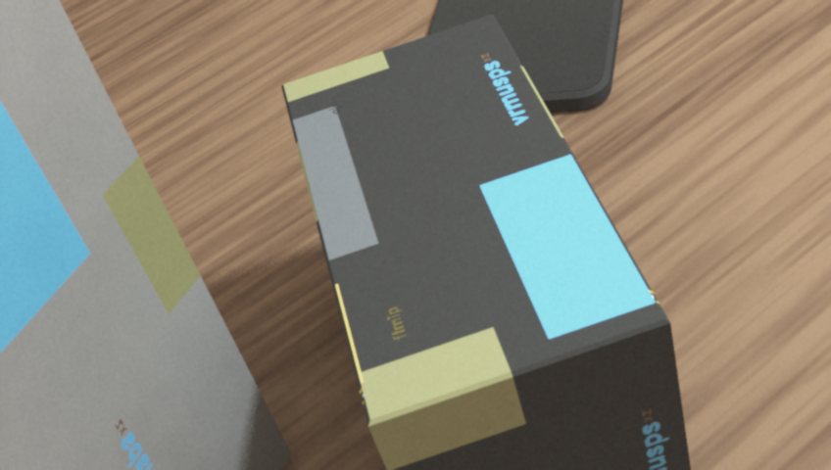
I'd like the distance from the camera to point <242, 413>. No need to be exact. 292 millimeters
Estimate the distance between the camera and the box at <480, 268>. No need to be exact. 250 millimeters
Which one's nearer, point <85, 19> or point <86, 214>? point <86, 214>
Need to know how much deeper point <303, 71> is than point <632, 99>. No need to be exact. 63 millimeters
